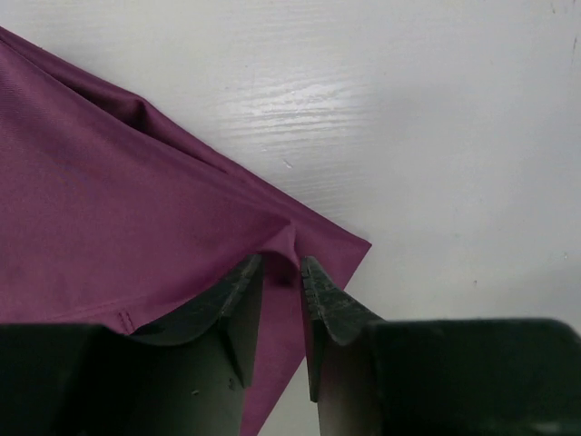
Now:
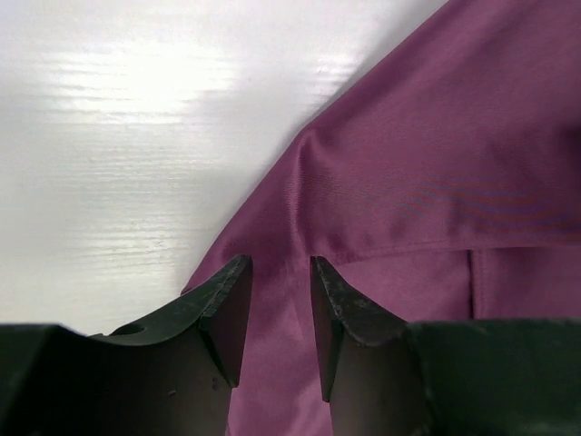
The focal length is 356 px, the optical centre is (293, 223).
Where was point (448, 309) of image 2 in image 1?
hidden
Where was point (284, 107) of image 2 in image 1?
out of view
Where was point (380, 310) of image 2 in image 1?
on the gripper
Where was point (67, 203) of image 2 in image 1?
out of view
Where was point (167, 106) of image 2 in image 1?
out of view
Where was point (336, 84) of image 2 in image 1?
out of view
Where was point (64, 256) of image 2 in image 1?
out of view
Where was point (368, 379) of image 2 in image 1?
on the gripper
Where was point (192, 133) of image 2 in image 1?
out of view
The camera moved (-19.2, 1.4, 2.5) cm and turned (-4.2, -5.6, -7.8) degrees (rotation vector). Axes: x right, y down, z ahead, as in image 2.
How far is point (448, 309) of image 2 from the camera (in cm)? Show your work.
In image 1: hidden, so can't triangulate
Depth ≈ 20.8 cm
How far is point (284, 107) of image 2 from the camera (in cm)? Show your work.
In image 1: out of view, so can't triangulate
Depth ≈ 16.2 cm
